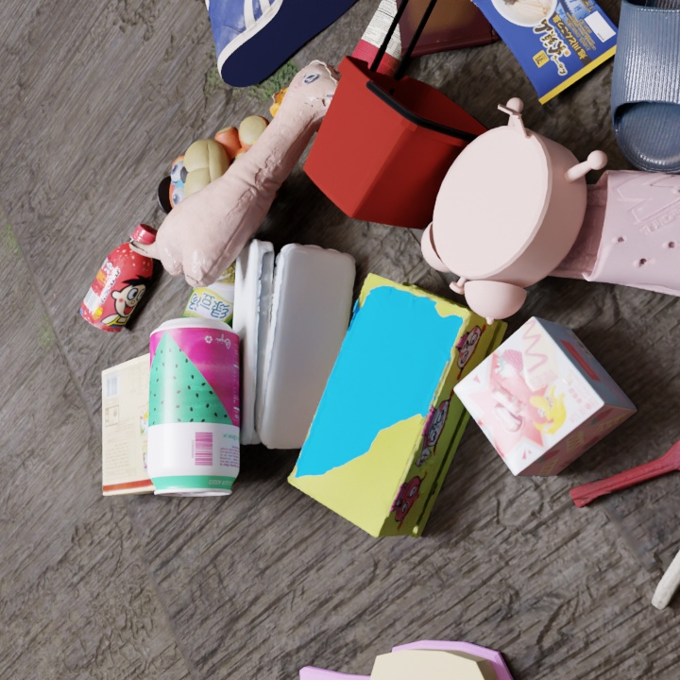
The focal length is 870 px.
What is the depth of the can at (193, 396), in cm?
84.5
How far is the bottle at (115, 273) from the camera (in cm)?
108.3
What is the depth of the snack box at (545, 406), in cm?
71.3
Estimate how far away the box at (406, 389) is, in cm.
80.5
